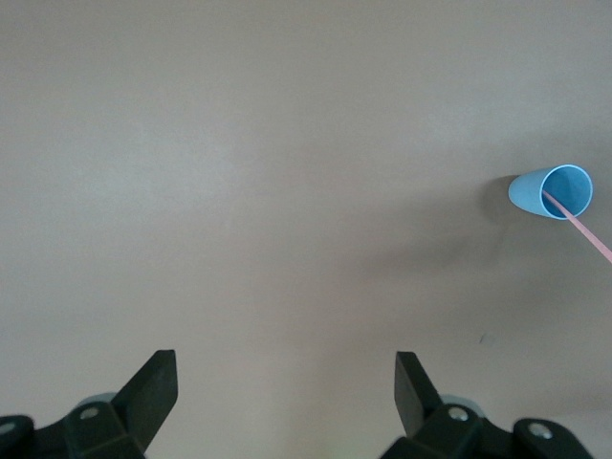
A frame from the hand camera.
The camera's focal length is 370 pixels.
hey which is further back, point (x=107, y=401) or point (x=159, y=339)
Point (x=159, y=339)

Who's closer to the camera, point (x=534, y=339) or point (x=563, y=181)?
Point (x=563, y=181)

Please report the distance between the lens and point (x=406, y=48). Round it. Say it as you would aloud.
Fifty-nine centimetres

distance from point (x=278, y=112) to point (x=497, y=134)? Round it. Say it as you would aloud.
Thirty-seven centimetres

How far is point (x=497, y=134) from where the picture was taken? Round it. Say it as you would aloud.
Sixty-two centimetres

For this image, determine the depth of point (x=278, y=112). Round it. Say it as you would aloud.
Sixty centimetres

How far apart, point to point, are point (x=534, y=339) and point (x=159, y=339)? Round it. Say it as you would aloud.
Sixty-seven centimetres

